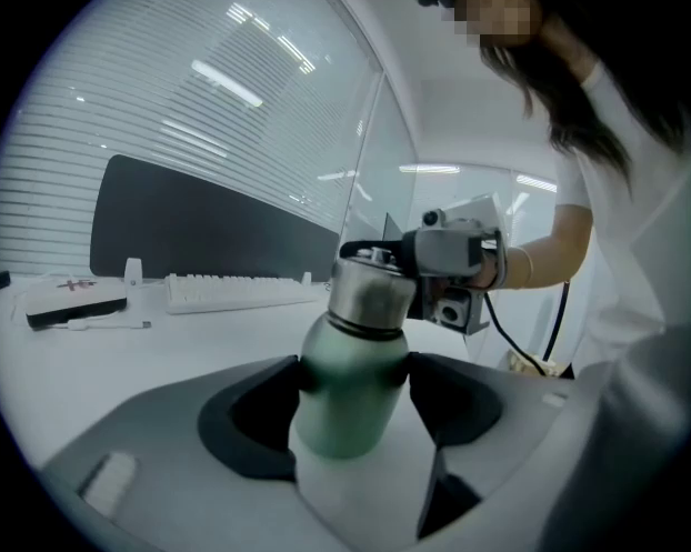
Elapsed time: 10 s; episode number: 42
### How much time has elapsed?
10 s

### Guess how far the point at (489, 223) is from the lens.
The point at (489, 223) sits about 12.5 cm away.

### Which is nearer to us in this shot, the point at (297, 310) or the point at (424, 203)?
That would be the point at (297, 310).

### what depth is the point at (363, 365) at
Depth: 6.7 cm.

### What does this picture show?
A gripper holds a green bottle with a silver top above a white desk, while a person works a second device at the top of the bottle.

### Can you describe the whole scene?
In a bright office with glass walls and blinds, black gripper jaws hold a green bottle with a metallic top. A person with long dark hair and a white top stands on the right, with a grey device on their hand reaching the bottle's top. A white keyboard, a small box and a white cable lie on the white desk to the left, in front of a dark panel.

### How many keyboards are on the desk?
There is one keyboard on the desk.

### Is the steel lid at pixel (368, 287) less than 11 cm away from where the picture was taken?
Yes

